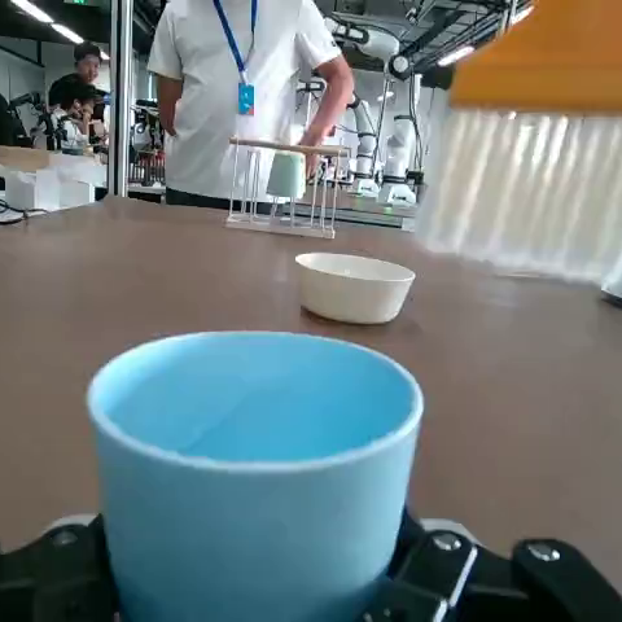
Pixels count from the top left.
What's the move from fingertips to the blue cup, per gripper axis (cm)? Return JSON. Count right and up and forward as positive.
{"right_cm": -0.1, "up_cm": 1.6, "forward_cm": -1.5}
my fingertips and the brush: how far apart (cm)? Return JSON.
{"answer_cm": 20.8}
